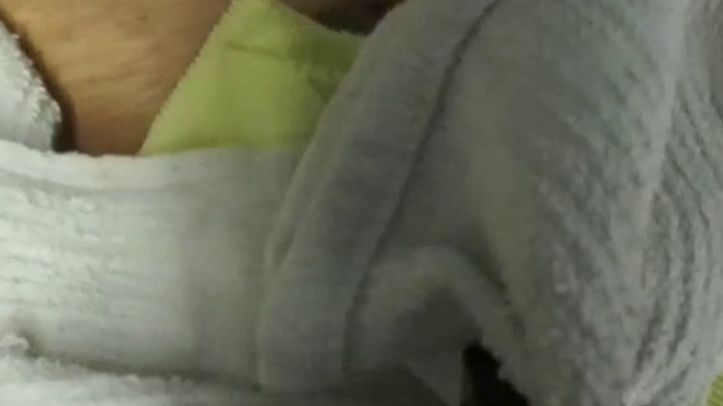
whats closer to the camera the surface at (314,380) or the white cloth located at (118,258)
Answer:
The surface at (314,380)
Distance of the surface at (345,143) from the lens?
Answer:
0.181 meters
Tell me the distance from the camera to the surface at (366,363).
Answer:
0.180 meters
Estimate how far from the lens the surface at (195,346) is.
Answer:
0.213 meters
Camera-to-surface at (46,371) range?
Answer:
0.204 meters
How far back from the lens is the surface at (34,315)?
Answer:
0.216 meters
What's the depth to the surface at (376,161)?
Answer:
0.180 meters
